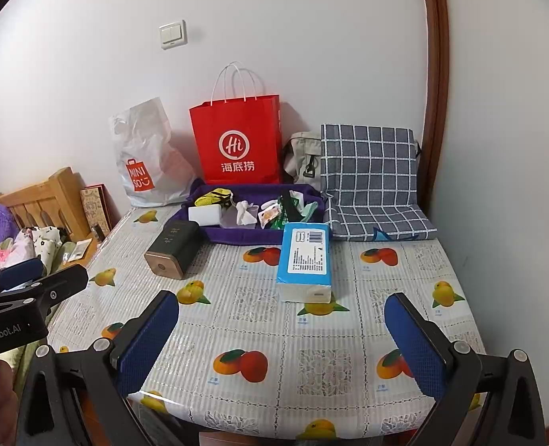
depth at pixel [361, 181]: 591 millimeters.
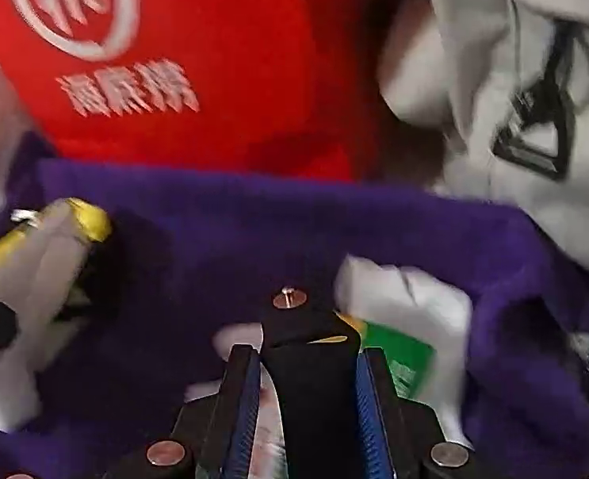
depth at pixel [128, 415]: 214 millimeters.
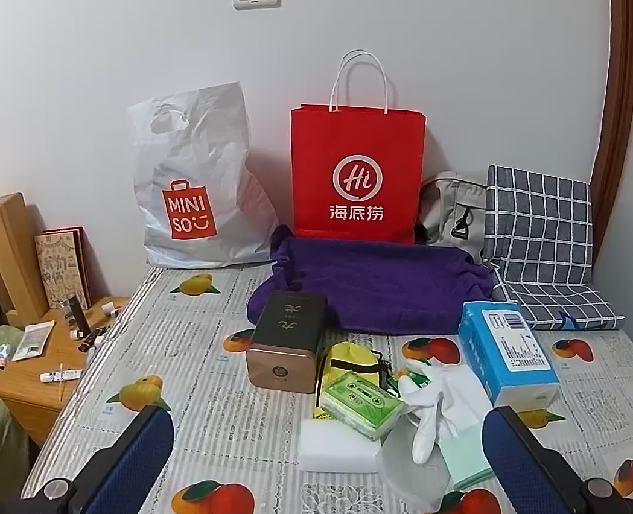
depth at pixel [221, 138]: 537 millimeters.
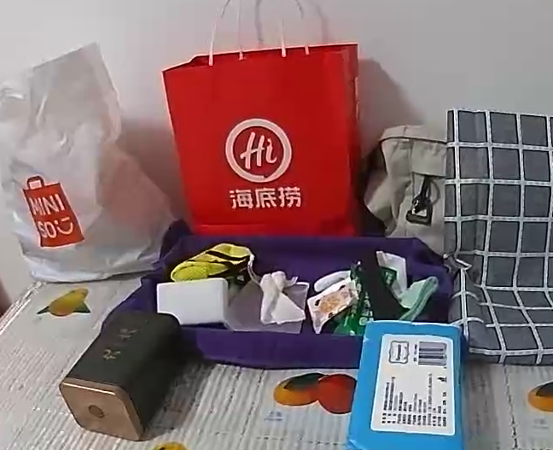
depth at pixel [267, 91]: 630 millimeters.
